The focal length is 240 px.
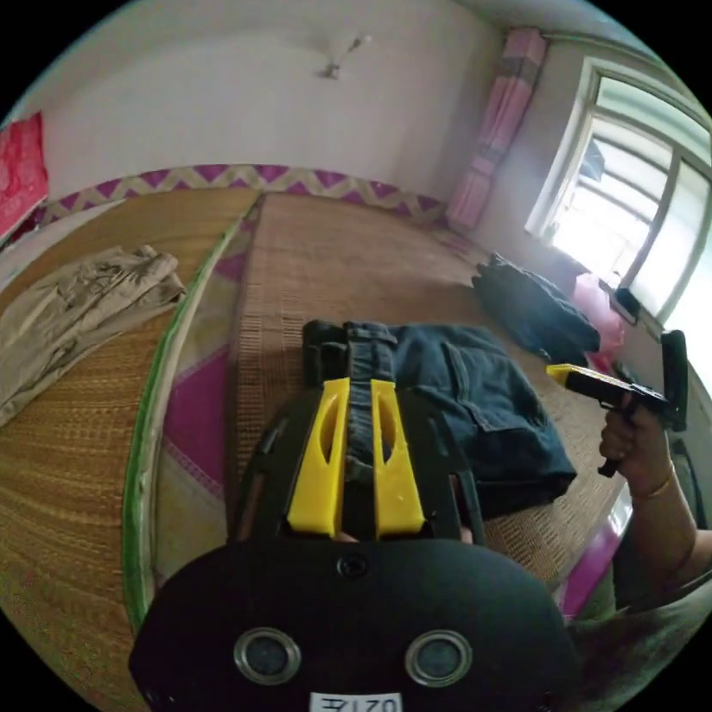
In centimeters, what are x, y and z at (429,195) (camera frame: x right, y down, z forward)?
(55.3, -123.7, 160.6)

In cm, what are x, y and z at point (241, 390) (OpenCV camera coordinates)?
(-13.0, 3.8, 25.7)

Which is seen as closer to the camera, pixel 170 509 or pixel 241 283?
pixel 170 509

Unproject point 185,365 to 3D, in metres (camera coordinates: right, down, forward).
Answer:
(-0.221, 0.007, 0.271)

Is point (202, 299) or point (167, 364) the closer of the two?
point (167, 364)

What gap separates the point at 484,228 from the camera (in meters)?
1.47

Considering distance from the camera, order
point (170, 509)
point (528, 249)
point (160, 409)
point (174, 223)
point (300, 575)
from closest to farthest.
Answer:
point (300, 575), point (170, 509), point (160, 409), point (174, 223), point (528, 249)

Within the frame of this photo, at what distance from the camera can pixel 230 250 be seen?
1.782 feet

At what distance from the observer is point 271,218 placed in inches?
31.31

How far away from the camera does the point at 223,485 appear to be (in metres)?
0.19

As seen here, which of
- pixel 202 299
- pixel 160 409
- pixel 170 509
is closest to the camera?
pixel 170 509

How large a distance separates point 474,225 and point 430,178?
48.6cm

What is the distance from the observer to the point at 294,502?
0.205 feet

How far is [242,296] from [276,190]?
140.2cm

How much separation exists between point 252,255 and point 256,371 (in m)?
0.36

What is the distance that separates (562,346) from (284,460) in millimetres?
700

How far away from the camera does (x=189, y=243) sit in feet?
1.62

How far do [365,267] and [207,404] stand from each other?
0.50m

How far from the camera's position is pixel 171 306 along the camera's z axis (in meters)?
0.30

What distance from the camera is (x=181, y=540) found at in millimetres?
137

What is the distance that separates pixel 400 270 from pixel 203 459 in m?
0.64

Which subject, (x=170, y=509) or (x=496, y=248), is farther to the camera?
(x=496, y=248)

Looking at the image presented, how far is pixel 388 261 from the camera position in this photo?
698mm
